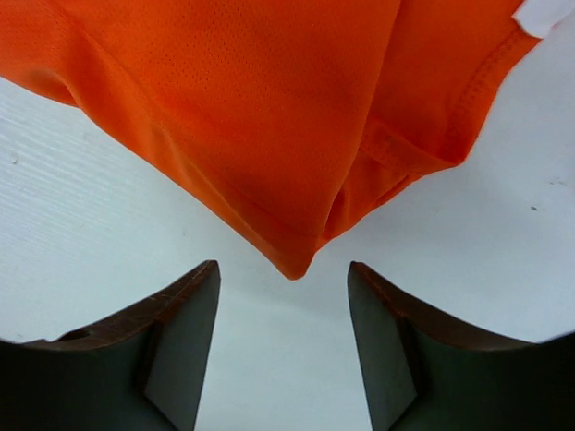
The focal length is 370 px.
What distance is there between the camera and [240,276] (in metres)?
0.206

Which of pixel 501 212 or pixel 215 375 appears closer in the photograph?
pixel 501 212

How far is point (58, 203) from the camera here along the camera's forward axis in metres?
0.171

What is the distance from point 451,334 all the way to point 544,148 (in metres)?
0.145

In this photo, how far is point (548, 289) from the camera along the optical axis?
0.231 metres

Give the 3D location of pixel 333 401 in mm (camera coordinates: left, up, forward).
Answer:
(-37, -150, 293)

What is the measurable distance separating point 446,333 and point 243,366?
214 mm

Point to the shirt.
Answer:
[250,107]

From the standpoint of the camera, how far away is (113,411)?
6.1cm

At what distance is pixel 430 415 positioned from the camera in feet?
0.212

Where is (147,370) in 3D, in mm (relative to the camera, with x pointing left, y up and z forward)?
(29, -32, 73)

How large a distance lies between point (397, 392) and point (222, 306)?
0.504ft

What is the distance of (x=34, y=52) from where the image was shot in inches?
4.53

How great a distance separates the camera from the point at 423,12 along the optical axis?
0.132m

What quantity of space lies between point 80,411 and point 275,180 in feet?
0.309

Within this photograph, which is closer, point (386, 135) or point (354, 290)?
point (354, 290)

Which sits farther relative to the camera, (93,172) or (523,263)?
(523,263)

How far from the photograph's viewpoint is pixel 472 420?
5.5cm
